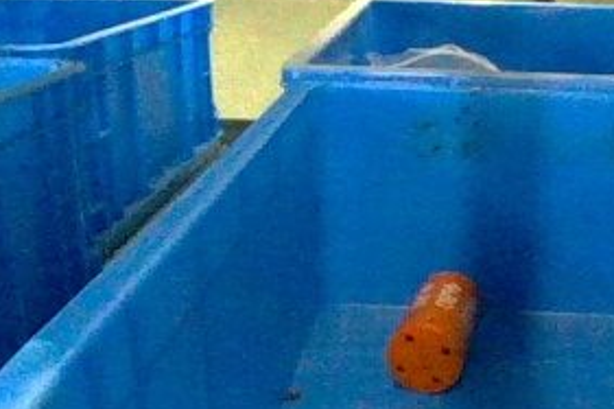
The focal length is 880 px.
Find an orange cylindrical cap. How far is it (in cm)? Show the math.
Pixel: (435, 329)
Endpoints: (401, 324), (470, 339)
Apparent size = √((470 − 401)² + (339 − 324)²) = 71 px
Actual size ≈ 4.1 cm
Distance = focal length × actual size / apparent size = 880 × 4.1 / 71 = 50.8 cm
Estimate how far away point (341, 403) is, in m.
0.502
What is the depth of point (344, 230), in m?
0.587
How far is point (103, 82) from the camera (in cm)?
70.3
